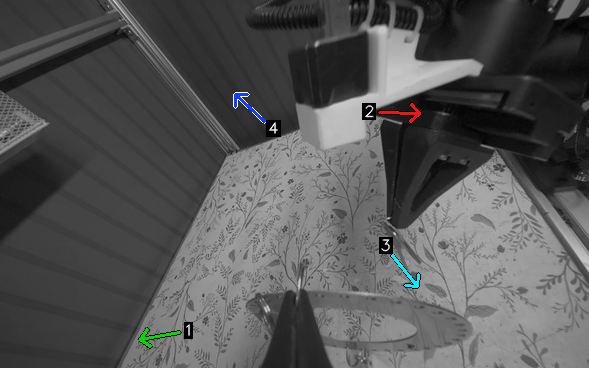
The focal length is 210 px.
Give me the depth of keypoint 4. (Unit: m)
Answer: 0.692 metres
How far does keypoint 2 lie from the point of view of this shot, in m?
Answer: 0.126 metres
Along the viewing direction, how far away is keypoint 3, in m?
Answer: 0.264 metres
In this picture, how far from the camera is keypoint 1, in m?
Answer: 0.431 metres
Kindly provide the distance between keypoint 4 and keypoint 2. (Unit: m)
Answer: 0.674 metres
